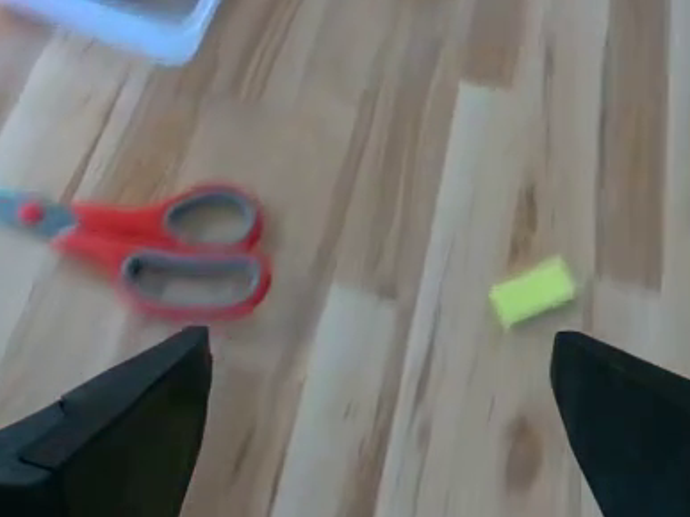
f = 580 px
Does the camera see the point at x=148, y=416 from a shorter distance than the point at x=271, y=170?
yes
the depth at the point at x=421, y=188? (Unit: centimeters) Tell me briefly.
The point at x=421, y=188 sits about 31.4cm away.
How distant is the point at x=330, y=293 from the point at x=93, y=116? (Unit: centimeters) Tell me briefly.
Somewhere around 15.4cm.
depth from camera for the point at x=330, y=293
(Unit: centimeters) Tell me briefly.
Around 28.7cm.
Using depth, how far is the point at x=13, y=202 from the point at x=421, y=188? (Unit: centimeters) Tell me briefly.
It's about 20.5cm.
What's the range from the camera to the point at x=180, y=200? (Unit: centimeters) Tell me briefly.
Somewhere near 28.0cm.
